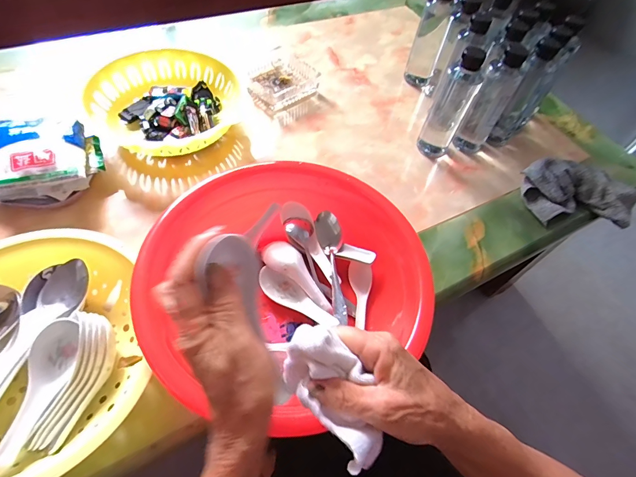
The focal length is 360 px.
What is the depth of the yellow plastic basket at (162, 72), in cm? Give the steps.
Edge pixels: (82, 102), (240, 102)
True size parallel to the image plane ~ 25.9 cm
Size in pixels = 240 - 82 = 158 px
Depth = focal length * true size / size in pixels = 360 * 25.9 / 158 = 59.0 cm
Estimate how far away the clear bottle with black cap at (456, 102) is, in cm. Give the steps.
Edge pixels: (479, 47), (424, 155)
True size parallel to the image plane ~ 19.1 cm
Size in pixels = sqrt((479 - 424)**2 + (155 - 47)**2) = 121 px
Depth = focal length * true size / size in pixels = 360 * 19.1 / 121 = 56.8 cm
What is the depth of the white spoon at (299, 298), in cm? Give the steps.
Edge pixels: (259, 274), (338, 324)
True size parallel to the image plane ~ 11.2 cm
Size in pixels = sqrt((338 - 259)**2 + (324 - 274)**2) = 93 px
Depth = focal length * true size / size in pixels = 360 * 11.2 / 93 = 43.4 cm
